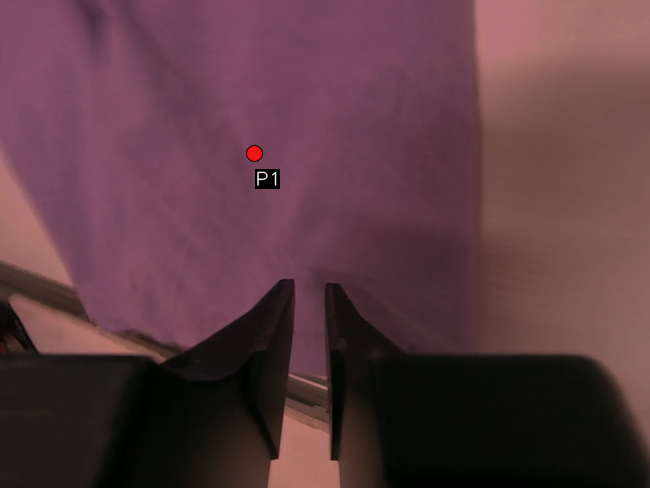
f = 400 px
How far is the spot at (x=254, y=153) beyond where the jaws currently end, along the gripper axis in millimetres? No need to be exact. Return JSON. {"result_mm": 48}
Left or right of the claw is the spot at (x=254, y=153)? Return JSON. {"result": "left"}
